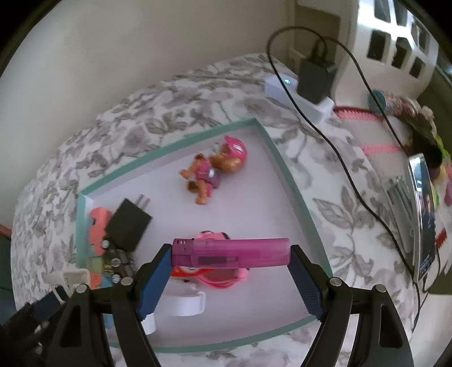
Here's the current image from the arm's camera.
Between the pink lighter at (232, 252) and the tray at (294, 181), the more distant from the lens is the tray.
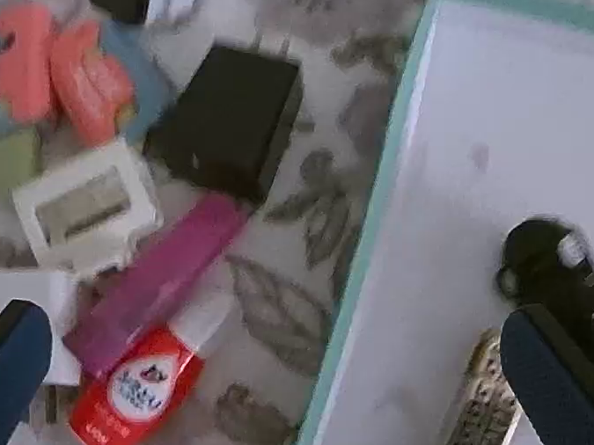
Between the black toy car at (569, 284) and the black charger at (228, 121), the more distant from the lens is the black charger.
